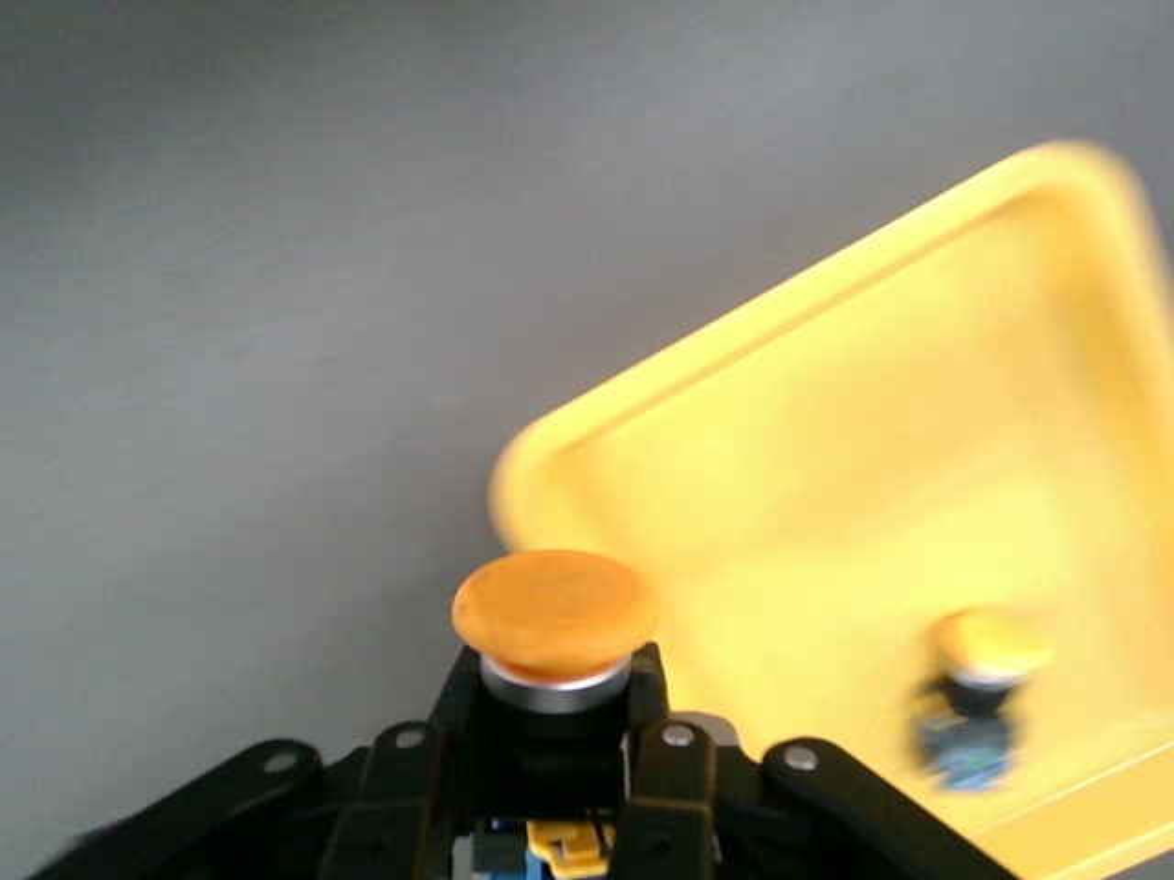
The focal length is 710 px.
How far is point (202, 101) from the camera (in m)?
0.269
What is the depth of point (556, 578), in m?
0.149
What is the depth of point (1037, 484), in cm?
31.7
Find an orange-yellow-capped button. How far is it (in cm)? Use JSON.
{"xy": [556, 615], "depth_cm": 13.6}
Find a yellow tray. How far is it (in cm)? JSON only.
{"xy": [919, 435], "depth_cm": 30.9}
